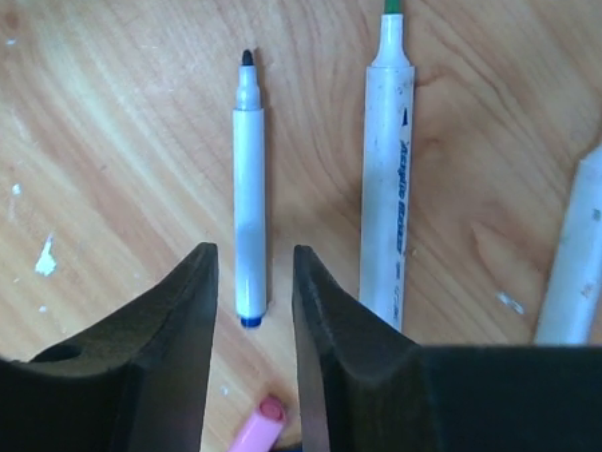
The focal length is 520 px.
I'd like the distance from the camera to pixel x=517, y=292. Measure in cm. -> around 15.9 centimetres
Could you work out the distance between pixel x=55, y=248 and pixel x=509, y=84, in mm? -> around 159 millimetres
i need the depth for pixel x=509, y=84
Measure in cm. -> around 13.9 centimetres
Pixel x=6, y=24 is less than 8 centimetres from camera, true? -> no
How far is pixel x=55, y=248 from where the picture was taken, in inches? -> around 7.3 inches
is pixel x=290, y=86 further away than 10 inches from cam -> no
